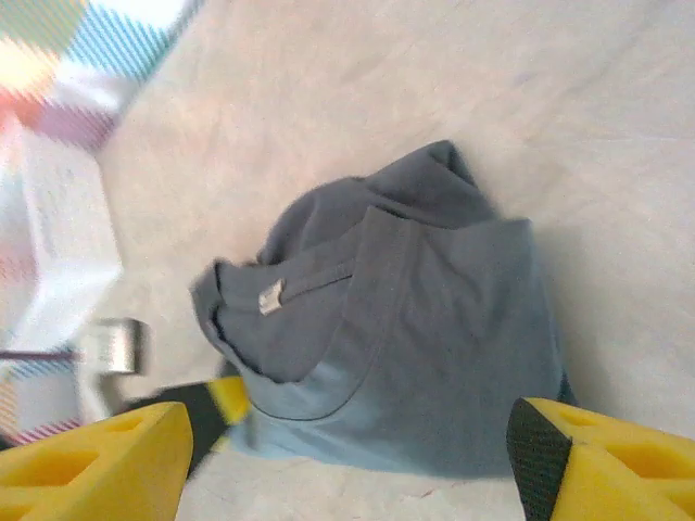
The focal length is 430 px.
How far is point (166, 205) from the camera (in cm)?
48.0
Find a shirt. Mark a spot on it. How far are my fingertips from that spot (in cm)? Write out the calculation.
Where the fingertips would meet: at (349, 422), depth ≈ 9.3 cm
Shirt: at (413, 337), depth ≈ 21.8 cm
Ahead = object depth - fingertip depth = 21.8 - 9.3 = 12.5 cm
Right of the fingertips ≈ 3.5 cm
Down from the fingertips ≈ 0.3 cm
Straight-line distance = sqrt(ahead^2 + right^2 + down^2) = sqrt(12.5^2 + 3.5^2 + 0.3^2) = 13.0 cm
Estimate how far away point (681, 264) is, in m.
0.180
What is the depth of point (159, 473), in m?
0.080
